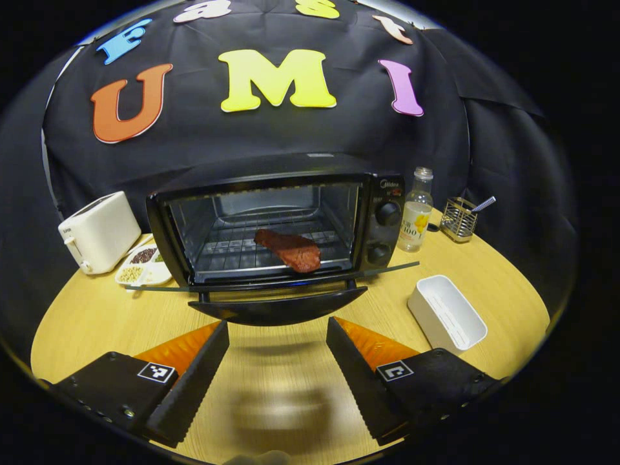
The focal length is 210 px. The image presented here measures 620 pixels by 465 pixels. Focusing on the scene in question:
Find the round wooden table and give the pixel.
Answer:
[281, 400]

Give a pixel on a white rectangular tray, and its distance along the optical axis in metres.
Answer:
(446,313), 0.233 metres

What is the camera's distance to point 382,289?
0.985ft

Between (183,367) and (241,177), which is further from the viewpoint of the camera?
(241,177)

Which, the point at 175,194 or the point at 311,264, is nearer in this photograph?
the point at 175,194

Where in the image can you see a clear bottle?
(416,213)

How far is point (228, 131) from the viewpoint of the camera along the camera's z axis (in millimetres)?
464

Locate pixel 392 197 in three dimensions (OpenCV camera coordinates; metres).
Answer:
(0.106, -0.049, 0.244)

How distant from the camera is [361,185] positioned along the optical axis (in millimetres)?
235

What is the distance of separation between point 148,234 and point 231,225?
0.304 metres

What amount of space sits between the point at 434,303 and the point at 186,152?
669mm

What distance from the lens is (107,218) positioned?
0.294 meters

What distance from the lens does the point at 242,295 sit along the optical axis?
0.928 ft

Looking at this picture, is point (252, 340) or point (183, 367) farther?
point (252, 340)

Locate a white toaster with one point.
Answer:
(99, 231)

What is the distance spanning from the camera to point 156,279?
286 mm

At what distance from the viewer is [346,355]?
3.91 inches

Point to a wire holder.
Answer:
(458, 219)

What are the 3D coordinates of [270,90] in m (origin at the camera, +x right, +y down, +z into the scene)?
(-0.090, -0.450, 0.439)

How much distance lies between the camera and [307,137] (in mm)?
532

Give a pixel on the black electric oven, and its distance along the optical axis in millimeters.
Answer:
(385, 219), 251 millimeters

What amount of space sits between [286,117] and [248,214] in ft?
1.088

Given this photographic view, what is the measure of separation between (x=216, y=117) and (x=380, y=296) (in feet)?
1.969
